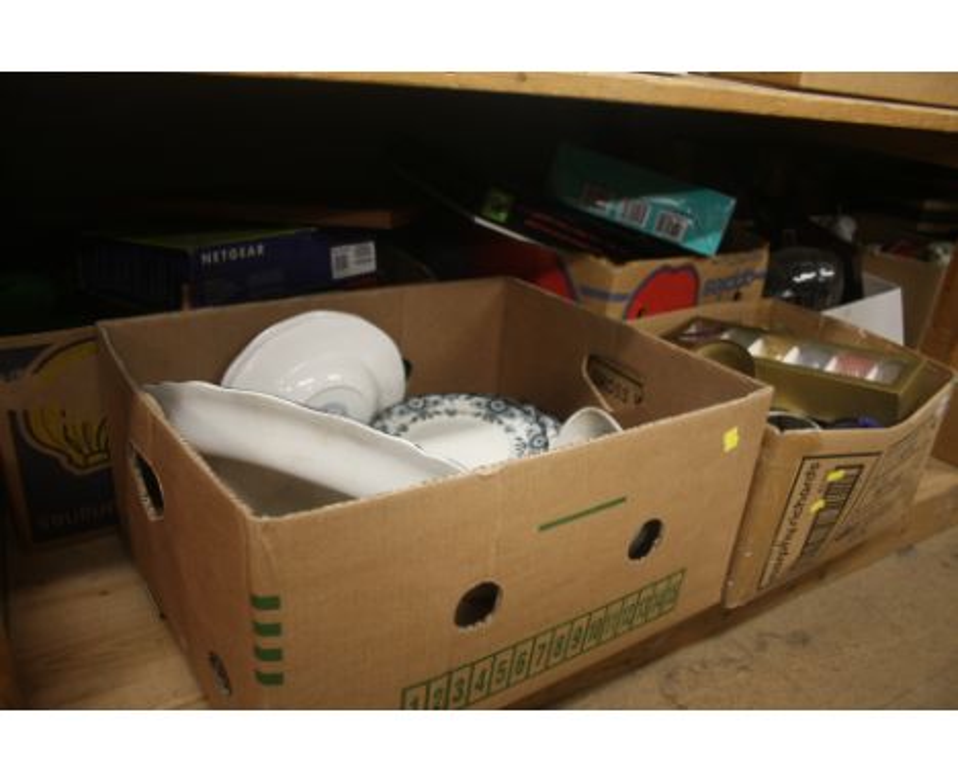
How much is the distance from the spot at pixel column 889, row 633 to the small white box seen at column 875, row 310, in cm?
Around 51.0 cm.
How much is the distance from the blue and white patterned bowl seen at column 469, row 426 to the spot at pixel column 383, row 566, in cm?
Around 40.8 cm.
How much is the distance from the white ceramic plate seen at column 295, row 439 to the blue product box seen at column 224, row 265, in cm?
Around 32.3 cm.
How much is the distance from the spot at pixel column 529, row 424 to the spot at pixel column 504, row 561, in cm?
Around 33.3 cm.
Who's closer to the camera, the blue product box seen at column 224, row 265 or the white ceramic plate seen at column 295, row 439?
The white ceramic plate is closer to the camera.
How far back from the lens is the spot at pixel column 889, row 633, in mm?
Roughly 1300 mm from the viewpoint.
